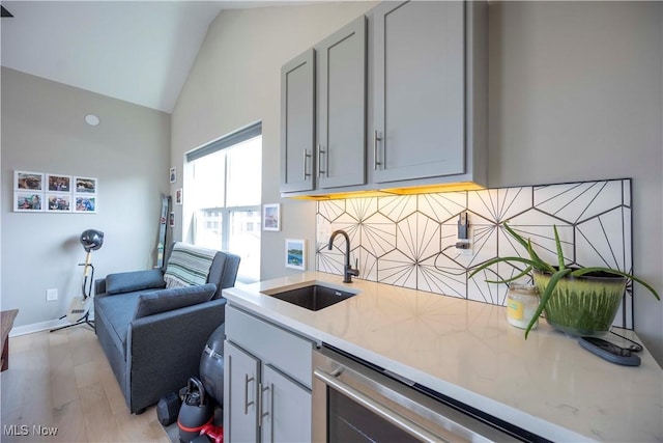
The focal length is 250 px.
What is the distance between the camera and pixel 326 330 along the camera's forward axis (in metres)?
0.81

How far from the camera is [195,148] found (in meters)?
3.16

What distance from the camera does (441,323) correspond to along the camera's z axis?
87cm

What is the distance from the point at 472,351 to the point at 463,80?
885 millimetres

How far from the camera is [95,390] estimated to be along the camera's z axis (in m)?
1.81

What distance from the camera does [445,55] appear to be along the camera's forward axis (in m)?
0.93

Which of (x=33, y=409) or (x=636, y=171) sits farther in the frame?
(x=33, y=409)

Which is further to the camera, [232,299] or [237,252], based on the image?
[237,252]

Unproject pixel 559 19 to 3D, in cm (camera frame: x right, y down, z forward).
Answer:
(86, -76, 94)

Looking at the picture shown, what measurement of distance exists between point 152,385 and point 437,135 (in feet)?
7.13

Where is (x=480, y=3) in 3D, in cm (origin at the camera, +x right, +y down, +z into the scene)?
(56, -83, 95)

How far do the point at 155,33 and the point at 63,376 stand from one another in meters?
3.36

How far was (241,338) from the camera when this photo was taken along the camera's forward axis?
1135 mm

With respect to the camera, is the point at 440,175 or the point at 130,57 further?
the point at 130,57

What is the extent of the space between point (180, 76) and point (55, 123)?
1481 mm

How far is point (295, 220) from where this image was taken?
1888mm

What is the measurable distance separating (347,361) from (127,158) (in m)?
4.01

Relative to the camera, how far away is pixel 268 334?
99cm

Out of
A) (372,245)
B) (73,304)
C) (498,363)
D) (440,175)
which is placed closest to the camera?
(498,363)

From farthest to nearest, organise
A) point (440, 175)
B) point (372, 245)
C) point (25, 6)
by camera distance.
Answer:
1. point (25, 6)
2. point (372, 245)
3. point (440, 175)

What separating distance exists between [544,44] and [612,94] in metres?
0.31

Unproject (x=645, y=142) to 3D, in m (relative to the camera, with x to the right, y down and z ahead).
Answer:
(1.00, -0.25, 0.80)

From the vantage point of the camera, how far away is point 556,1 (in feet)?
3.09
